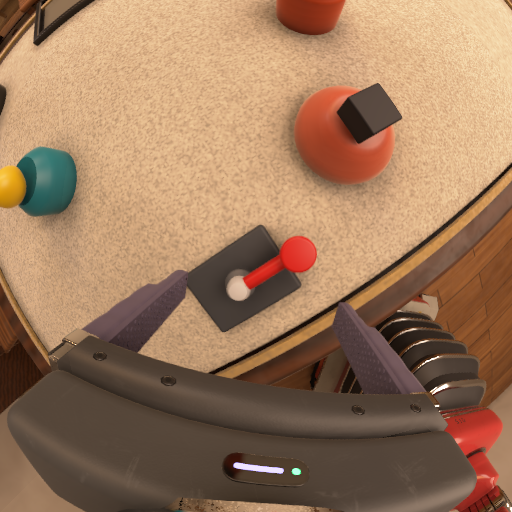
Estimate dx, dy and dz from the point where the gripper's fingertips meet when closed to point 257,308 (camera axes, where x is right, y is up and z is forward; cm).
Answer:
(-0.3, -2.6, 9.5)

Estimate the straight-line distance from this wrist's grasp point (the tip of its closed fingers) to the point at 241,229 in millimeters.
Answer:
110

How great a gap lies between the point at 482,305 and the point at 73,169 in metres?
1.92

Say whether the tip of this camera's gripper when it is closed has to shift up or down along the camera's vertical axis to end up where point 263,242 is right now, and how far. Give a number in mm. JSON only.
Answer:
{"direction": "up", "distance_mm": 53}

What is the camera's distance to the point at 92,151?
27.5 centimetres

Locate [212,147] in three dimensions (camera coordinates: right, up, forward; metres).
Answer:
(-0.051, 0.127, 0.271)

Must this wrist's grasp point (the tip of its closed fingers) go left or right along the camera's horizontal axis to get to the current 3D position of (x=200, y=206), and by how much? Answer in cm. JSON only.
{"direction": "left", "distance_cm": 7.0}

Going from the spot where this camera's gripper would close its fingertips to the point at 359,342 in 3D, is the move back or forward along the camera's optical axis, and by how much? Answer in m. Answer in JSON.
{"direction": "back", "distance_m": 0.059}

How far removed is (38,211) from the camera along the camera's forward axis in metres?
0.24

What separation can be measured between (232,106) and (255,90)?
0.114 ft

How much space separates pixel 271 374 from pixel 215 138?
0.33m

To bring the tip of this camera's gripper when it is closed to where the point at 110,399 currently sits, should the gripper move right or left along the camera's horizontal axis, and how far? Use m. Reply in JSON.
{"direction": "left", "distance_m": 0.042}

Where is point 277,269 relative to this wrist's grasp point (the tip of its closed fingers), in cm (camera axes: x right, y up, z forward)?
(1.8, 2.3, 5.6)

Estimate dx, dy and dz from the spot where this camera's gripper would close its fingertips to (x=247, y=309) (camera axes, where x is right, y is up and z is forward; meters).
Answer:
(-0.015, -0.028, 0.096)

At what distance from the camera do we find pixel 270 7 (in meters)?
0.23

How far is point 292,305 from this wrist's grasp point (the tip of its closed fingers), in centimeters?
11.0

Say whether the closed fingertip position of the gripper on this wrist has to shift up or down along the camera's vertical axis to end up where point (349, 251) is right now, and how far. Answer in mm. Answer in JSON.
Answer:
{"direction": "up", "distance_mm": 43}

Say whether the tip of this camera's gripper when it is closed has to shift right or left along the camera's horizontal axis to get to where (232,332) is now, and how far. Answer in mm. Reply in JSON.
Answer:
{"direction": "left", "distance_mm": 36}

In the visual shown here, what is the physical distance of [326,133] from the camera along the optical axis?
0.705 feet

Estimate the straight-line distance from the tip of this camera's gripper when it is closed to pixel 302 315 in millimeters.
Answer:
121
